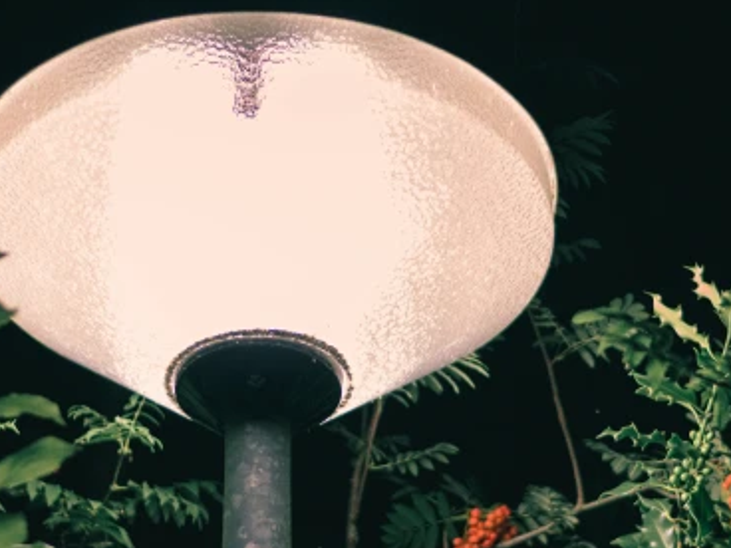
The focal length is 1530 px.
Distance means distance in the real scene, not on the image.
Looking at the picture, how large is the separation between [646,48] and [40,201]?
299 centimetres

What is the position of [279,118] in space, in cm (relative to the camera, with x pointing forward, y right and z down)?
(213, -12, -21)

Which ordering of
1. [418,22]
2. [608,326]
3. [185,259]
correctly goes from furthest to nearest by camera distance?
[418,22], [608,326], [185,259]

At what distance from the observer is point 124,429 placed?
3477 mm

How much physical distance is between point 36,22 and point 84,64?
2370mm

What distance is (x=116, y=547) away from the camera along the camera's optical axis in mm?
3838

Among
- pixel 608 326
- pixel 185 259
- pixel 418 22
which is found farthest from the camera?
pixel 418 22

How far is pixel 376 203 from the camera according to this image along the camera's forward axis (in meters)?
2.12

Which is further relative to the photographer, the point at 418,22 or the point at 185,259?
the point at 418,22

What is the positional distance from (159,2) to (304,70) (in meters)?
2.54

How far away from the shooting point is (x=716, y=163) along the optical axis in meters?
4.80

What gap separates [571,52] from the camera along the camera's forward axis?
14.3 feet

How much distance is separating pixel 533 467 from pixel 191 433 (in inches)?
39.3

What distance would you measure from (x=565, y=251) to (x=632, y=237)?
581mm

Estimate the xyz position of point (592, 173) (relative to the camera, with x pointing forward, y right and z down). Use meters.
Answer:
(4.33, 0.65, -0.29)

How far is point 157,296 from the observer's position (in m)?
2.14

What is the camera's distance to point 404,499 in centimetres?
419

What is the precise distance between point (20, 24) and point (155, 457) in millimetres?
1278

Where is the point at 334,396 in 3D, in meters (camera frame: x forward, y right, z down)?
(2.15, -0.04, 0.17)

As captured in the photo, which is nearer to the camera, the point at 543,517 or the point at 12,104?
the point at 12,104

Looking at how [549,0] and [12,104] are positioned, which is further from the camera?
[549,0]

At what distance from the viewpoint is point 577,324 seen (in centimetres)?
385

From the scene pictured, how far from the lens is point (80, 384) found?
4.26 metres
